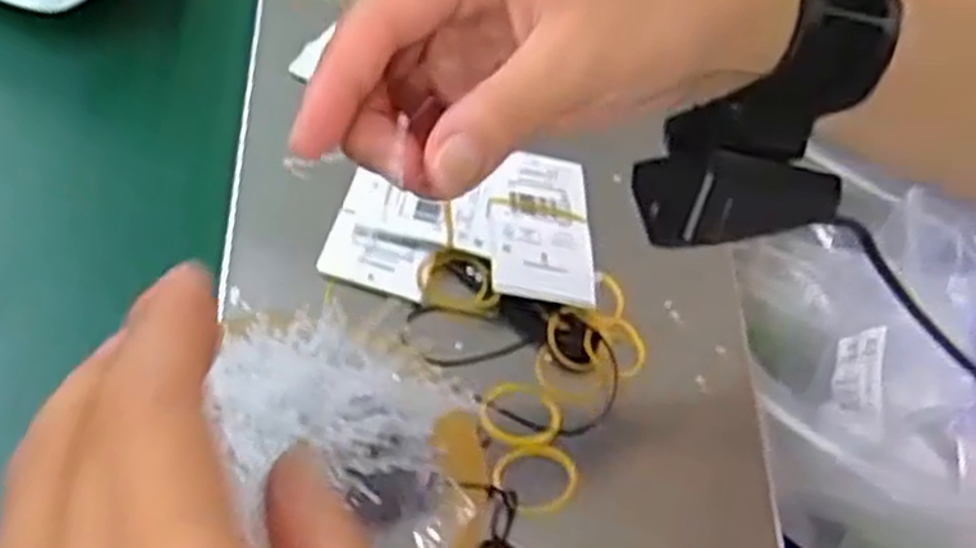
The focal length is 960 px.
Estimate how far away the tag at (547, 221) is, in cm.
43.4
